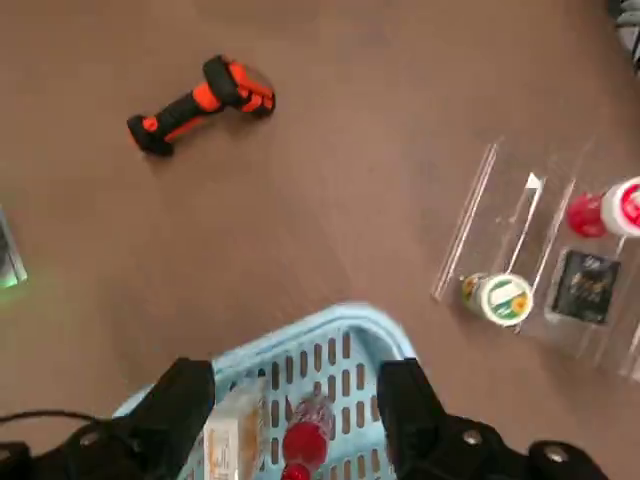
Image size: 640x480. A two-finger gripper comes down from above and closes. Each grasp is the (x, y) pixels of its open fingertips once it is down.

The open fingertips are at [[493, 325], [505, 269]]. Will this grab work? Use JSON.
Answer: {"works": true}

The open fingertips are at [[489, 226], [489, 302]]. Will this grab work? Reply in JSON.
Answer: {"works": false, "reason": "finger_hits_object"}

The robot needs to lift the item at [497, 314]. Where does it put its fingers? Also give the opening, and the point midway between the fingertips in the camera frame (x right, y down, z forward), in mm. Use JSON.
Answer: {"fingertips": [[488, 328], [504, 265]], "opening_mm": 76, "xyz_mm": [201, 61, 446]}

